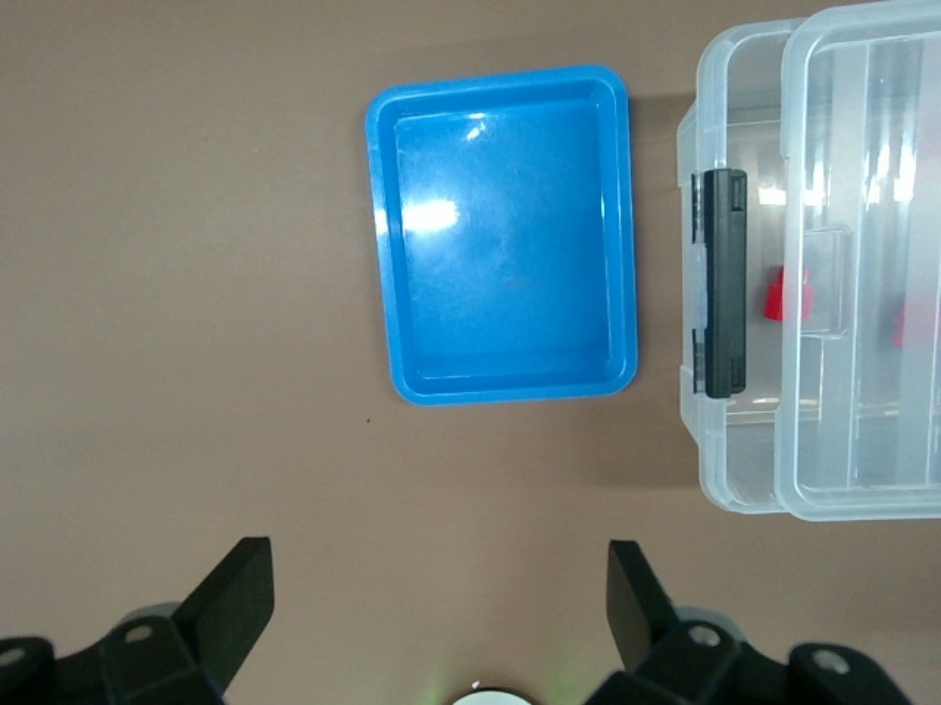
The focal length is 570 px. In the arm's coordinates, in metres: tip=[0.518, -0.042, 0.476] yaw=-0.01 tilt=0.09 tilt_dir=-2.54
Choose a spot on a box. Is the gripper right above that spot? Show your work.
Box: pixel (737, 486)
Where the gripper would land: (496, 355)
Error right in the picture ≈ 0.212 m
Error up in the picture ≈ -0.097 m
Picture right, in the arm's axes = (cos(yaw), sin(yaw)) = (cos(-0.01), sin(-0.01)) = (1.000, -0.010)
Picture up, in the arm's axes = (-sin(yaw), cos(yaw)) = (0.010, 1.000)
Move = error right · picture right + error up · picture up = 0.212 · (1.000, -0.010) + (-0.097) · (0.010, 1.000) = (0.211, -0.099) m
New position = tip + move = (0.518, -0.042) + (0.211, -0.099) = (0.729, -0.141) m
Distance to move = √(0.211² + (-0.099)²) = 0.233 m
Lined up (within 0.02 m)? 0.233 ≥ 0.02, so no
